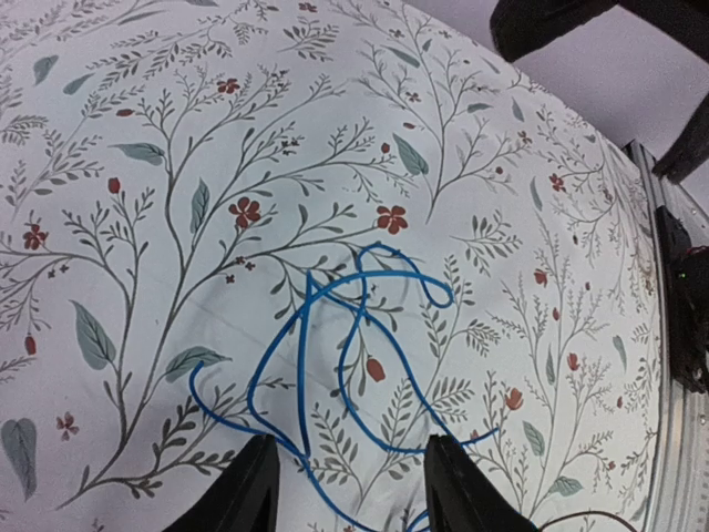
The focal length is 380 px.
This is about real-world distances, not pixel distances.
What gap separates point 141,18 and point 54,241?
18.4 centimetres

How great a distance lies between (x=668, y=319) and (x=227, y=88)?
1.300ft

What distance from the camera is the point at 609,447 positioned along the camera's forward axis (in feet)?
0.599

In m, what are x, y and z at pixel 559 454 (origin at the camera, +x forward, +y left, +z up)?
(0.170, -0.117, -0.109)

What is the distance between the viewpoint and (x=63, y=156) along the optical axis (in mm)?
153

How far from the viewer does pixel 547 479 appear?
162mm

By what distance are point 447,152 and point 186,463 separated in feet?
0.737

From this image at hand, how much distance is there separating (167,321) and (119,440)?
5.3 centimetres

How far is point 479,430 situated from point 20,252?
234mm

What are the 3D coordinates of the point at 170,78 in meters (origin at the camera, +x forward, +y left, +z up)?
(0.193, 0.110, 0.111)

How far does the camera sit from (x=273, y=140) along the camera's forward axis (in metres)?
0.195

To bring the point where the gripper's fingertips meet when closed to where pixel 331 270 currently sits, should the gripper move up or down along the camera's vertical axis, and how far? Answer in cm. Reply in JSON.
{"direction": "up", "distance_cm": 4.7}

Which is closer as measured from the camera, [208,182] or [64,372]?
[64,372]

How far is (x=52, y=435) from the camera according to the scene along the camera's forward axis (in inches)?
4.19

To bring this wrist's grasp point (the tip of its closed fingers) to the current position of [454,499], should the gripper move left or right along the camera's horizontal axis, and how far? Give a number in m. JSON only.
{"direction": "right", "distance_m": 0.021}

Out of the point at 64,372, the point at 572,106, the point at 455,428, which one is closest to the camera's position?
the point at 64,372

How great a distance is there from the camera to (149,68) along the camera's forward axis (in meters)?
0.191

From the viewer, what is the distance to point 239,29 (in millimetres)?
229

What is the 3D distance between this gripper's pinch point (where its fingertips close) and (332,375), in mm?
62

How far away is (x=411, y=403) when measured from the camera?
160 mm

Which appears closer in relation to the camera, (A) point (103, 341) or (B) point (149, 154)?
(A) point (103, 341)

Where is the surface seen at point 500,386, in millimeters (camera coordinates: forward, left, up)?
(177, -77, -64)

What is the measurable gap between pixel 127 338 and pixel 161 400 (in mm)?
29

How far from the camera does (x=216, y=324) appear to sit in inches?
5.84

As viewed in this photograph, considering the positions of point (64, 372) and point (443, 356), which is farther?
point (443, 356)

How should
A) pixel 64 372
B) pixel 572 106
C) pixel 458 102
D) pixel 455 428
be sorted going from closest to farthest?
1. pixel 64 372
2. pixel 455 428
3. pixel 458 102
4. pixel 572 106

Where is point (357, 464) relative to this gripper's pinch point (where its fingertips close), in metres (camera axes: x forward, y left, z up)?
(0.048, -0.002, -0.033)
